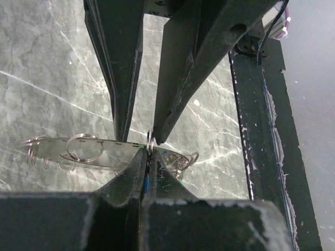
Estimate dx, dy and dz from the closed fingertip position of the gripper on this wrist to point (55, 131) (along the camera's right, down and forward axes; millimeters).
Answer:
(-118, -12, 105)

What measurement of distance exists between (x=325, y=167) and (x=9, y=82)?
1.643 ft

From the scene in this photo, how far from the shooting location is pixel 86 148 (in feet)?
0.821

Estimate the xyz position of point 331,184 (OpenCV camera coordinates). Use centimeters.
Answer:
(28.3, 10.3, 39.6)

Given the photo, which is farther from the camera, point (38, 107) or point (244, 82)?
point (244, 82)

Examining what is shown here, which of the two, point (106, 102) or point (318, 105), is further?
point (318, 105)

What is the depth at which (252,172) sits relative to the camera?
343mm

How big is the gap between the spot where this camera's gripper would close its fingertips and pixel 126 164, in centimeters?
12.3

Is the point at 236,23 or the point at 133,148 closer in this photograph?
the point at 236,23

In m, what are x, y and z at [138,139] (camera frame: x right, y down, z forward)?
(-0.038, 0.018, 0.290)

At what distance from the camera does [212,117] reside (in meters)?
0.343

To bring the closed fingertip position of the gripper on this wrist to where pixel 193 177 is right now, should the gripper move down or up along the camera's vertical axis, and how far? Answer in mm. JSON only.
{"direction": "down", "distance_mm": 52}

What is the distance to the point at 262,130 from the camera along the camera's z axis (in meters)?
0.373

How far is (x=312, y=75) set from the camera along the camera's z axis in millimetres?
465

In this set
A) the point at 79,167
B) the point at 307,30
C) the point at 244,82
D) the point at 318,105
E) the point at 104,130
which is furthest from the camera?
the point at 307,30

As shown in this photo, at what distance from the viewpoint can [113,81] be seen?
0.101 meters

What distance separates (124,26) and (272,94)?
375 mm

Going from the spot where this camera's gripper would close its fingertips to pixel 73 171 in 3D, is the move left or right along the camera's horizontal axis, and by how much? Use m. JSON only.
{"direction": "left", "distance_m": 0.096}

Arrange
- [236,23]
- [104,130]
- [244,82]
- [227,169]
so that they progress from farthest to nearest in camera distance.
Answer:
1. [244,82]
2. [227,169]
3. [104,130]
4. [236,23]

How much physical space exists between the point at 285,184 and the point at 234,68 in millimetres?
205

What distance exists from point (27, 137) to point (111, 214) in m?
0.246

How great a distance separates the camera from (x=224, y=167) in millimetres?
327

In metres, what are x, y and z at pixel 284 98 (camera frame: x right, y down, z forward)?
(0.208, -0.047, 0.409)

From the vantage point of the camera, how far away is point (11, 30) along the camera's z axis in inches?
10.46

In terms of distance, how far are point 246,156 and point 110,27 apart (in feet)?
1.023

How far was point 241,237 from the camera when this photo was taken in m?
0.031

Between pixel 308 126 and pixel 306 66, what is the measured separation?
135 millimetres
